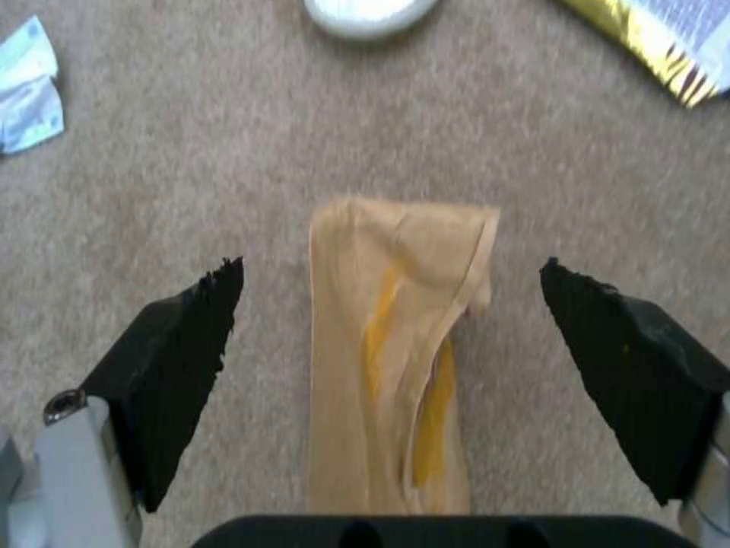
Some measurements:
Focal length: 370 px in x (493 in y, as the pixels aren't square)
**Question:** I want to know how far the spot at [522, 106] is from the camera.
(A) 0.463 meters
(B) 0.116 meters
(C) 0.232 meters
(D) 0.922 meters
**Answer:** C

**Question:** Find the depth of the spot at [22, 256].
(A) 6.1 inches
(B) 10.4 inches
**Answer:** B

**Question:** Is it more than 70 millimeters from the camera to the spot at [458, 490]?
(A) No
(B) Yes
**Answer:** B

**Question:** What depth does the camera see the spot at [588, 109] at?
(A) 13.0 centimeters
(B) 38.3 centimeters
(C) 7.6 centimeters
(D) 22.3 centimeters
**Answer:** D

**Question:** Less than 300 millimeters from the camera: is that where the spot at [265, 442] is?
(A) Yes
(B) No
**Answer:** A

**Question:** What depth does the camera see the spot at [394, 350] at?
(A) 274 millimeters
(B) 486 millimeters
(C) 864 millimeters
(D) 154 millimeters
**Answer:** D

